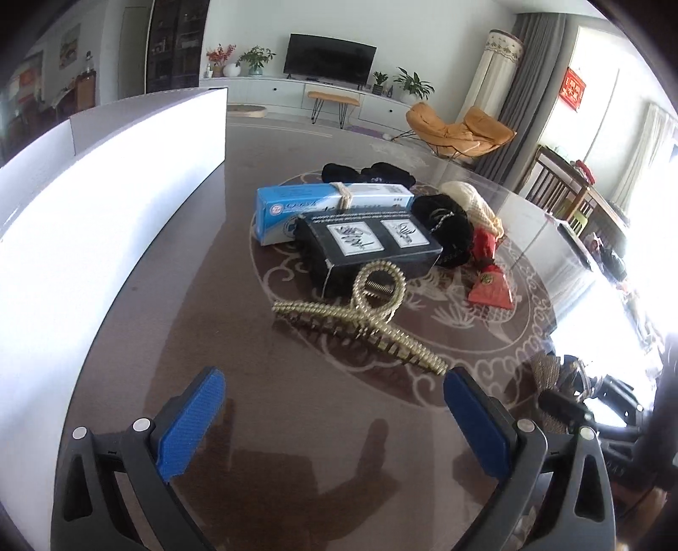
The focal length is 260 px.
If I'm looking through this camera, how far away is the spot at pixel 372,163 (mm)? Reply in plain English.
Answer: It's roughly 393 mm from the lens.
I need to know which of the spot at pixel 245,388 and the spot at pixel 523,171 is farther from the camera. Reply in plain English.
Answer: Looks like the spot at pixel 523,171.
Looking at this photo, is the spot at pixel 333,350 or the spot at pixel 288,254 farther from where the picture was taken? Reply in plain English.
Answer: The spot at pixel 288,254, I'd say.
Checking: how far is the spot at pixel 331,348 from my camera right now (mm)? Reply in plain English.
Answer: About 171 mm.
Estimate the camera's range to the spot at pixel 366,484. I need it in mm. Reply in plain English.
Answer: It's about 120 mm away.
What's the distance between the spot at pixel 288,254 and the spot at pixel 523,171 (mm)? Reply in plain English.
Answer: Just about 2660 mm.
